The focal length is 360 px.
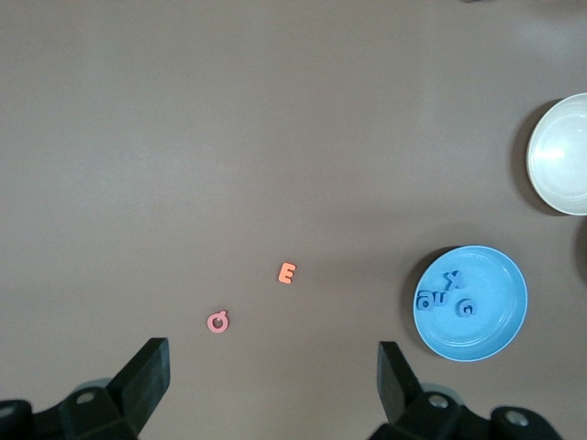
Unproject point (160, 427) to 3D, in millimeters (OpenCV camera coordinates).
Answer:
(-231, 345, 596)

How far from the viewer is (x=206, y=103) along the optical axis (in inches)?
21.78

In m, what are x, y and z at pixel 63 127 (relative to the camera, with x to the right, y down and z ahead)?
(-0.358, -0.148, 0.542)

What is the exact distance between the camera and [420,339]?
61.4cm

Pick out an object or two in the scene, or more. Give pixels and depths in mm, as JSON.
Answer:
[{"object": "blue plate", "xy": [499, 321], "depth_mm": 608}]

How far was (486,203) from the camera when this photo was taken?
1.967ft

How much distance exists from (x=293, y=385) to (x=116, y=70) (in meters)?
0.583

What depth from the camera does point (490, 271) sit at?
603 mm

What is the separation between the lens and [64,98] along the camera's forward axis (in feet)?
1.765

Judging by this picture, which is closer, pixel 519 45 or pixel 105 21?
pixel 105 21

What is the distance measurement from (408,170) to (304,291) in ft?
0.867

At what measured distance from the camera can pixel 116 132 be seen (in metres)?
0.548

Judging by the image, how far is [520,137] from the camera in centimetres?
59.3

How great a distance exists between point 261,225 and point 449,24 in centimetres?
44.5

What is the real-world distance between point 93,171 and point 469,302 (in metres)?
0.650

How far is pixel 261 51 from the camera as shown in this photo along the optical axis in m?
0.552

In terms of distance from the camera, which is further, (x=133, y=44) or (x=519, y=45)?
(x=519, y=45)
